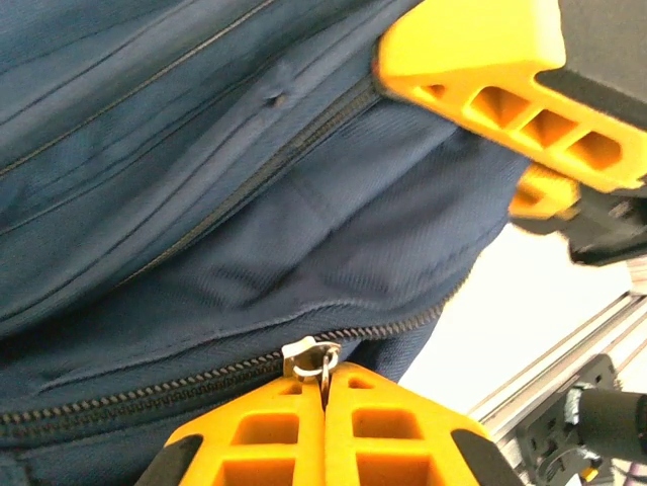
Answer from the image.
(1) Estimate how far from the lens pixel (597, 153) is. Report lengths in inches.
Solution: 3.0
(2) From the camera's viewpoint, is pixel (165, 430) closer in than pixel (518, 215)? (Y/N)
Solution: Y
(3) What's the distance from my viewpoint to pixel (206, 183)? Report lengths in inches.
Solution: 3.0
(4) Ranking pixel (226, 73) and pixel (457, 390) by distance from the camera, which comes out farther?
Solution: pixel (457, 390)
(5) Estimate how far from the lens pixel (283, 220) is. Report lengths in inches.
Solution: 3.2
(6) Please estimate how far pixel (206, 183) lies from pixel (597, 153). Report lengths in inches.
Solution: 3.0
(7) How far is pixel (226, 73) from pixel (518, 215)? Report lengths in inches.
Solution: 3.1
